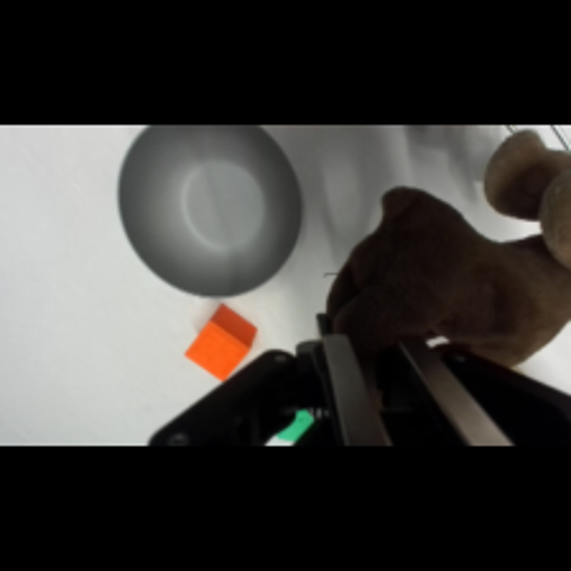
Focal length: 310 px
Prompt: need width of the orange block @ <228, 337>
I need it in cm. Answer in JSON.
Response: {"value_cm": 5.1}

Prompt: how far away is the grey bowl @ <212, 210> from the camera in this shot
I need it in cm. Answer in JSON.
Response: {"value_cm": 34.7}

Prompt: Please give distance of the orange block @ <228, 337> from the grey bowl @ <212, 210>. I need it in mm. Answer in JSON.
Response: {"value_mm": 144}

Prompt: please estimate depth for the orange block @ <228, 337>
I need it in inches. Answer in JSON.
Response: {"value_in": 13.4}

